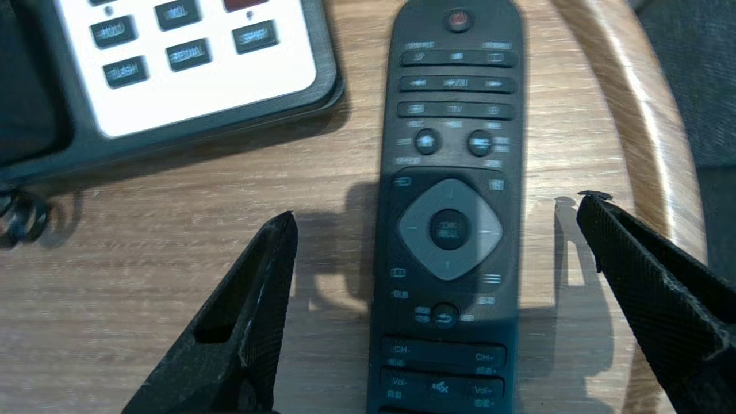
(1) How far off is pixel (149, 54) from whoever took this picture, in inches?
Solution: 4.8 in
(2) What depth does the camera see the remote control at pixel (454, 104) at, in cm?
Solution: 12.3 cm
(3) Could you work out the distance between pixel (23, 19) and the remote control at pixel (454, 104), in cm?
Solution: 14.1 cm
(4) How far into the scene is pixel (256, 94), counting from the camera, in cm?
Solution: 12.5 cm
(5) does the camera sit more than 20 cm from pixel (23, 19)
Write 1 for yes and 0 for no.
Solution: 0
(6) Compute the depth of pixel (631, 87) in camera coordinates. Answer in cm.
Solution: 12.9 cm
